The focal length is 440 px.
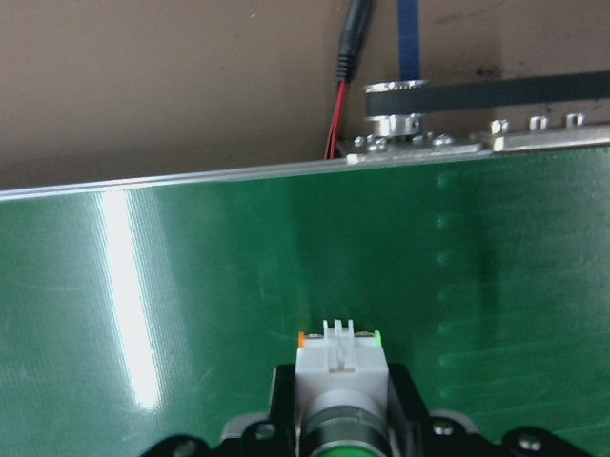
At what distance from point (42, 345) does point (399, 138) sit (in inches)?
6.50

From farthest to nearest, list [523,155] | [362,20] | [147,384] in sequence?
1. [362,20]
2. [147,384]
3. [523,155]

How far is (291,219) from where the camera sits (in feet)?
0.526

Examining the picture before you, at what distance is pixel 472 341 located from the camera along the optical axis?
17.5 centimetres

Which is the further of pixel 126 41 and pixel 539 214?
pixel 126 41

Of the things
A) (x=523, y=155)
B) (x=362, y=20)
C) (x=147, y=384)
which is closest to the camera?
(x=523, y=155)

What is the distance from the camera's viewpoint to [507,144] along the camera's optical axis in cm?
15.5

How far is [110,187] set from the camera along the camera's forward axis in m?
0.157

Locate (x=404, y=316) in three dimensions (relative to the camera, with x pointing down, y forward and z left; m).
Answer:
(0.034, 0.171, -0.037)

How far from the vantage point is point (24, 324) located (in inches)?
6.65

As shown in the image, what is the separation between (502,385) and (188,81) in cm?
19.6

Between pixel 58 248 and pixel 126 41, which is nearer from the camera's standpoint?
pixel 58 248

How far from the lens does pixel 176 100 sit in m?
0.215

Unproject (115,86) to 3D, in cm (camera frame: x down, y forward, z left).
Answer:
(-6.8, 21.2, 9.3)

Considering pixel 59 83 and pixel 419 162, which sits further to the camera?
pixel 59 83

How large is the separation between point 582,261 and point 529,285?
0.071 feet

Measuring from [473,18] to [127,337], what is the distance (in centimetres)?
21.0

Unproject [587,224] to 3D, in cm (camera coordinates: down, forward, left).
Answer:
(-0.1, 16.4, -10.4)

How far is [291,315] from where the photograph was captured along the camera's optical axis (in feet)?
0.558

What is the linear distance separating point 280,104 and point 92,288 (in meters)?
0.119

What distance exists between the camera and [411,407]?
0.128 m

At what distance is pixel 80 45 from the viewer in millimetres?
207

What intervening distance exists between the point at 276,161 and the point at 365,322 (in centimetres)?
9.6
